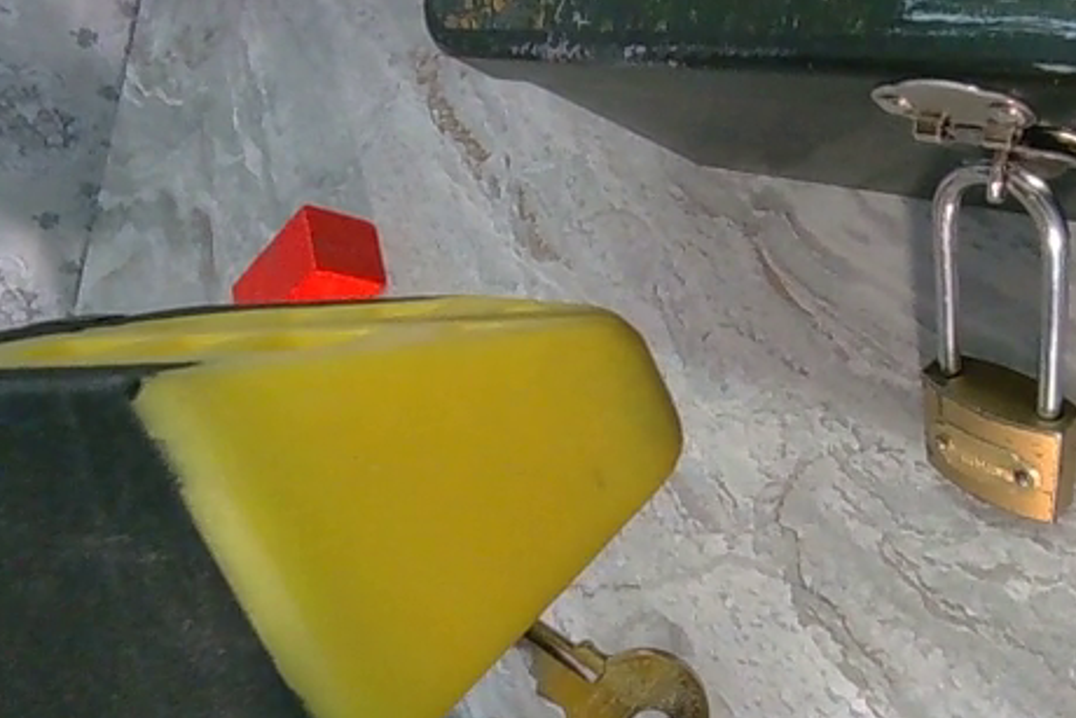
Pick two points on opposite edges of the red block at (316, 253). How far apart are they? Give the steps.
Physical span ≈ 4.8 cm
Endpoints: (256, 257), (380, 250)
Apparent span = sqrt((380 - 256)^2 + (257 - 250)^2) = 124 px
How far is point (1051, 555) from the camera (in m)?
0.183
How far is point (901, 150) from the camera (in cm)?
16.1
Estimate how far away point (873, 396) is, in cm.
21.1
